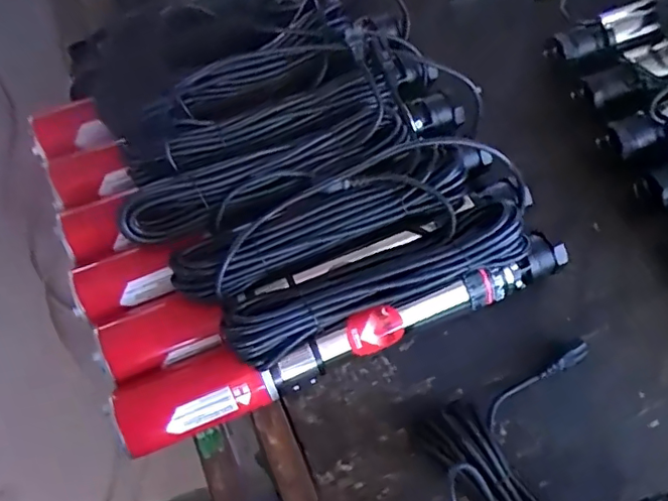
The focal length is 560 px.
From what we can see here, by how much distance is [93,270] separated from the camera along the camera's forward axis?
632mm

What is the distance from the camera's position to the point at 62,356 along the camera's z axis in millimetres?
1617

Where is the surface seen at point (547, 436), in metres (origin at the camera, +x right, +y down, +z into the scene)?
(0.236, 0.206, 0.622)

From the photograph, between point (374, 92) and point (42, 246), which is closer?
point (374, 92)

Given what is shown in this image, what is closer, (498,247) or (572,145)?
(498,247)

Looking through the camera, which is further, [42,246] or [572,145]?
[42,246]

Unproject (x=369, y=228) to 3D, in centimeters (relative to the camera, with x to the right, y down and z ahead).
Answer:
(4.0, -2.5, 63.0)

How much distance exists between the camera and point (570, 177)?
74.0cm

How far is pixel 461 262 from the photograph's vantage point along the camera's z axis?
60.8 cm

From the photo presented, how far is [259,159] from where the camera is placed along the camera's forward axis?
2.081 ft

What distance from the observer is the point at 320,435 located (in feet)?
2.04

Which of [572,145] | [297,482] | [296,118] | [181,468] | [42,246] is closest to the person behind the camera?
[297,482]

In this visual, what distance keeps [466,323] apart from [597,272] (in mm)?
174

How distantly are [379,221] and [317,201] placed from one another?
0.239 ft

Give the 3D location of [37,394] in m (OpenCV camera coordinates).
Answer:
(-0.892, 0.434, 1.674)

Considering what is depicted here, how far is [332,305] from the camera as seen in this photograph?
1.863 feet

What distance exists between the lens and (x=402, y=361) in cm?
65.5

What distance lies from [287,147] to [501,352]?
346 mm

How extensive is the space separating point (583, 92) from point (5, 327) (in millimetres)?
1644

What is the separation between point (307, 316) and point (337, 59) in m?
0.34

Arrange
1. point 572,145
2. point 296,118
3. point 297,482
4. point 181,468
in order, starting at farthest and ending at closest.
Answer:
point 181,468
point 572,145
point 296,118
point 297,482

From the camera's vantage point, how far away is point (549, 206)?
2.429 ft

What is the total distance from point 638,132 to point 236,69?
0.51 meters
